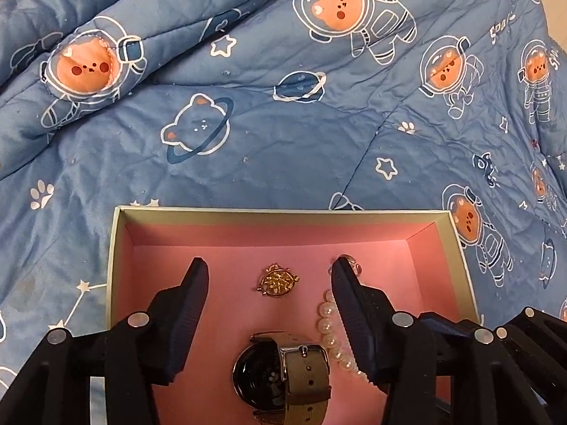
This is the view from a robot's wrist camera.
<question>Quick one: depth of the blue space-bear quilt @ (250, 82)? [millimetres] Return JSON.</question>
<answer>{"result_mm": 234}</answer>
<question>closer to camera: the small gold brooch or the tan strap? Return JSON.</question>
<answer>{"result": "tan strap"}</answer>
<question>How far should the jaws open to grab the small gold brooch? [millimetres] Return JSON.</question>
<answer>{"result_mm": 20}</answer>
